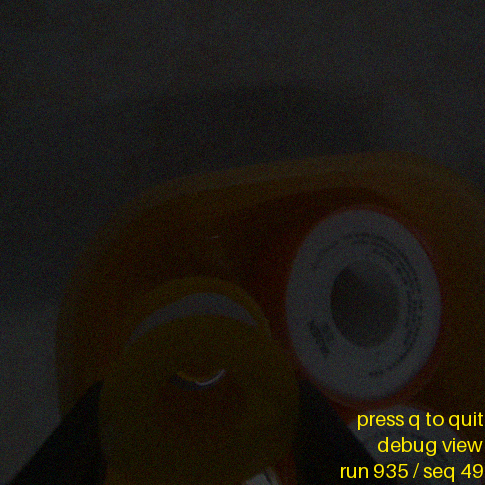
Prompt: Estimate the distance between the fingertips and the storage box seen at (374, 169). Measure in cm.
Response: around 9.2 cm

